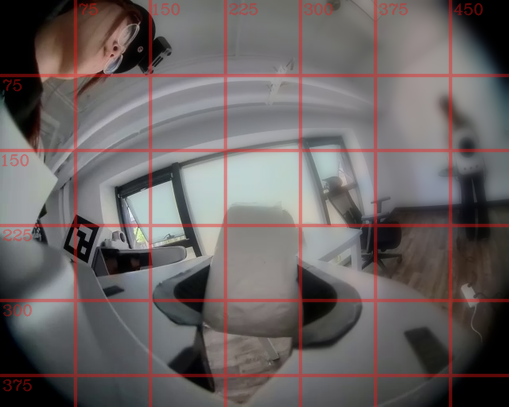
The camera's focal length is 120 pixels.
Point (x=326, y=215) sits 1.48 meters from the camera.
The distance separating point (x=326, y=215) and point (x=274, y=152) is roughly 1.10 meters.
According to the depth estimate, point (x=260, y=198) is 1.42 meters from the camera.
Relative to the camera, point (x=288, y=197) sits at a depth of 1.49 meters.
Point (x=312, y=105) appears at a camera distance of 1.10 meters.
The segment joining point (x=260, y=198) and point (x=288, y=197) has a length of 0.37 meters.
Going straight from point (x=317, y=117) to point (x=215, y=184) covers 1.53 meters.
